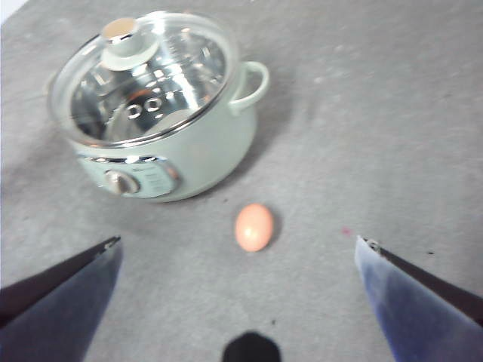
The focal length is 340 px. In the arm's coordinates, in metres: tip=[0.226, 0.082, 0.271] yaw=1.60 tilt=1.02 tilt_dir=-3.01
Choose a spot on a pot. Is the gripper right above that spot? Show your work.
Pot: pixel (153, 101)
Going straight down, the gripper lands at: (287, 361)
Gap right in the image: about -0.174 m
Gap up in the image: about 0.341 m
Image right, in the arm's axes = (cos(yaw), sin(yaw)) = (cos(1.60), sin(1.60)) = (-0.029, 1.000)
Image up, in the arm's axes = (-sin(yaw), cos(yaw)) = (-1.000, -0.029)
Move = gap right * image right + gap up * image up = -0.174 * (-0.029, 1.000) + 0.341 * (-1.000, -0.029) = (-0.336, -0.184) m
Target = tip + move = (0.226, 0.082) + (-0.336, -0.184) = (-0.110, -0.102) m
Length of the move = sqrt((-0.336)^2 + (-0.184)^2) = 0.383 m
Lined up (within 0.02 m)? 0.383 >= 0.02, so no
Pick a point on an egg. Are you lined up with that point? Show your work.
Egg: pixel (253, 225)
Going straight down, the gripper lands at: (287, 361)
Gap right in the image: about -0.026 m
Gap up in the image: about 0.132 m
Image right, in the arm's axes = (cos(yaw), sin(yaw)) = (cos(1.60), sin(1.60)) = (-0.029, 1.000)
Image up, in the arm's axes = (-sin(yaw), cos(yaw)) = (-1.000, -0.029)
Move = gap right * image right + gap up * image up = -0.026 * (-0.029, 1.000) + 0.132 * (-1.000, -0.029) = (-0.131, -0.030) m
Target = tip + move = (0.226, 0.082) + (-0.131, -0.030) = (0.095, 0.052) m
Length of the move = sqrt((-0.131)^2 + (-0.030)^2) = 0.134 m
Lined up (within 0.02 m)? 0.134 >= 0.02, so no
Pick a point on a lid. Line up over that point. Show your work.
Lid: pixel (139, 82)
Going straight down, the gripper lands at: (287, 361)
Gap right in the image: about -0.185 m
Gap up in the image: about 0.352 m
Image right, in the arm's axes = (cos(yaw), sin(yaw)) = (cos(1.60), sin(1.60)) = (-0.029, 1.000)
Image up, in the arm's axes = (-sin(yaw), cos(yaw)) = (-1.000, -0.029)
Move = gap right * image right + gap up * image up = -0.185 * (-0.029, 1.000) + 0.352 * (-1.000, -0.029) = (-0.347, -0.195) m
Target = tip + move = (0.226, 0.082) + (-0.347, -0.195) = (-0.121, -0.113) m
Length of the move = sqrt((-0.347)^2 + (-0.195)^2) = 0.398 m
Lined up before moving (within 0.02 m)? 0.398 >= 0.02, so no
